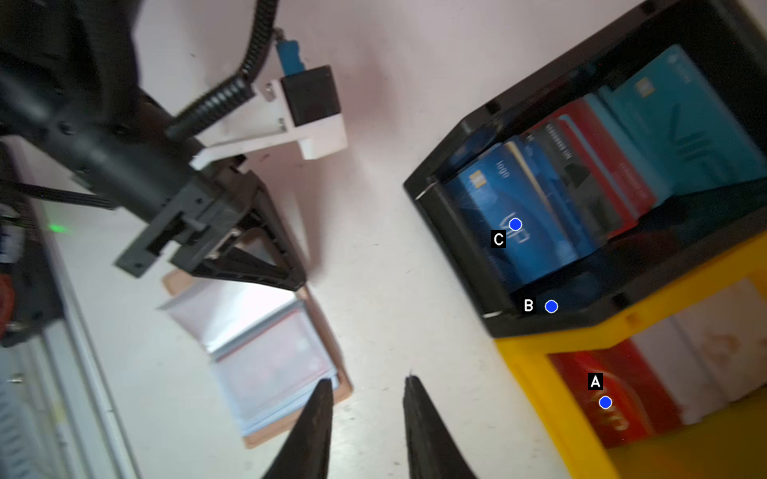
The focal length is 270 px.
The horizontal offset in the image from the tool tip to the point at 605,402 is 6.6 inches right.
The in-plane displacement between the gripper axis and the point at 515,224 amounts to 4.2 inches right and 0.4 inches up.
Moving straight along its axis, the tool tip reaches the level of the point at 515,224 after 4.5 inches.
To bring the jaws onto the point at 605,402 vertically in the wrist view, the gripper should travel 3.6 inches down.
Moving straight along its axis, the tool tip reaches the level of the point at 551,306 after 2.3 inches.
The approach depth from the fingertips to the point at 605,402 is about 2.1 inches.
